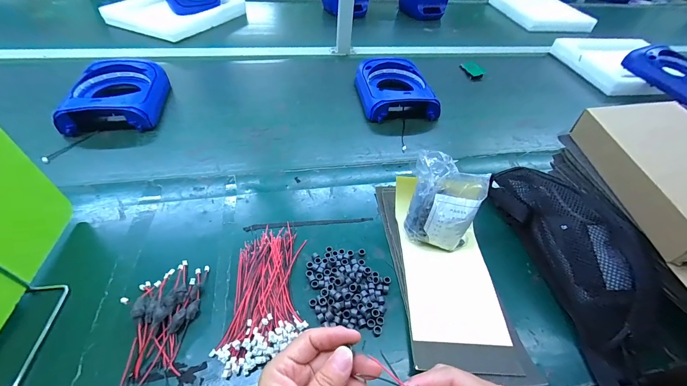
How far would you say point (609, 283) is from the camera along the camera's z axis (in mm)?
349

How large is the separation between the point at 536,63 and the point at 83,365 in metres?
1.238

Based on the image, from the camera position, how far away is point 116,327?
0.354 meters

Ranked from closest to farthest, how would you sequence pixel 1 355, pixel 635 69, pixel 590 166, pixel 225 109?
1. pixel 1 355
2. pixel 590 166
3. pixel 225 109
4. pixel 635 69

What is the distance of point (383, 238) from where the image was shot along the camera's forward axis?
0.458 metres

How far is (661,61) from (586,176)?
25.75 inches

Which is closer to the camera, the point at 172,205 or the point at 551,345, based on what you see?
the point at 551,345

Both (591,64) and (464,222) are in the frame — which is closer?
(464,222)

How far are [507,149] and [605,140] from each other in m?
0.217

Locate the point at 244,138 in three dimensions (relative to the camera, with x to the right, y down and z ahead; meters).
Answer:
(-0.203, -0.112, 0.612)

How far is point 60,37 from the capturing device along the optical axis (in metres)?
1.035

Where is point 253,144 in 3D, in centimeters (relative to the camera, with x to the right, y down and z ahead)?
(-18.3, -9.8, 60.2)

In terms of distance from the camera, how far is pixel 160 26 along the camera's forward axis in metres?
0.859

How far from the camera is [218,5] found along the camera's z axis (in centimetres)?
96.6

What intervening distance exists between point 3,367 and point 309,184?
0.415m

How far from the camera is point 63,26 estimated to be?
1022 mm

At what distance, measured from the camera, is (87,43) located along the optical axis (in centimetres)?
104.6

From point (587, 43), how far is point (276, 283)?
3.452 feet

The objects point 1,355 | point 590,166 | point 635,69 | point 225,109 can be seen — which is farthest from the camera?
point 635,69

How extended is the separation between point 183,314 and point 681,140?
0.667 m

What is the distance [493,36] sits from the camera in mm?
1301

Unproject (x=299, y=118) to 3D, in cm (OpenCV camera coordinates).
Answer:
(-9.8, -16.8, 66.4)

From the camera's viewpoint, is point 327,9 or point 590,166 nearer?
point 590,166
